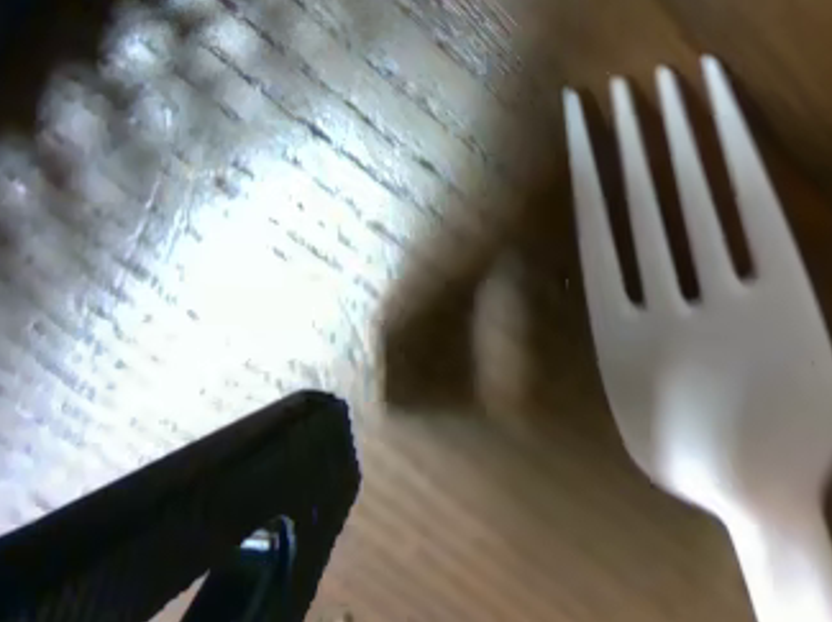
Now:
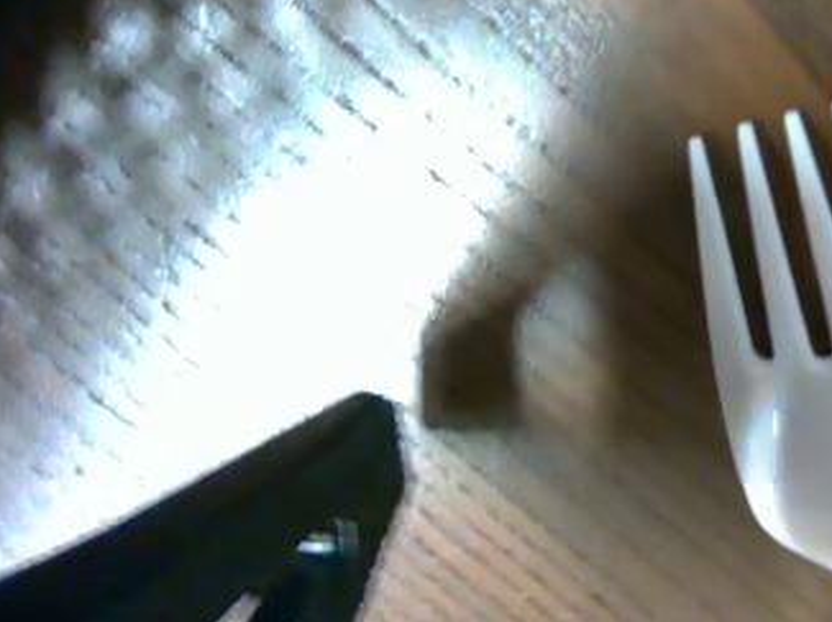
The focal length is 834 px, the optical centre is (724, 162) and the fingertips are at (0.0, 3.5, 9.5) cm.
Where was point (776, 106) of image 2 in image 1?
[651, 63]
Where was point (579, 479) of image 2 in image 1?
[509, 465]
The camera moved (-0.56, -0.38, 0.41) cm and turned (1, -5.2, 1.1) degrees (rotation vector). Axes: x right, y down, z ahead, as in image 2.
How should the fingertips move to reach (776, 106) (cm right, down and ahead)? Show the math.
Match in image 1: (651, 63)
Lens distortion: small
Without the rotation = (651, 63) rotated by (-1, 5.2, -1.1) degrees = (725, 79)
Disparity in x = 725 - 776 = -51 px
Pixels from centre = 725 - 724 = 1 px
Depth = (focal length * move right - pixels from centre * move ahead) / disparity = (834 * (-0.56) - 1 * 0.41) / (-51) = (-467.04 - 0.41) / (-51) = -467.45 / (-51) = 9.2 cm
Right of the camera = (x - centre x) * depth / focal length = (776 - 724) * 9.2 / 834 = 0.6 cm
Down from the camera = (y - centre y) * depth / focal length = (106 - 162) * 9.2 / 834 = -0.6 cm
From the fingertips = (right, down, depth) - fingertips = (0.6, -0.6, 9.2) - (0.0, 3.5, 9.5) = (0.6, -4.1, -0.3) cm
Would the fingertips close on that exact spot? no
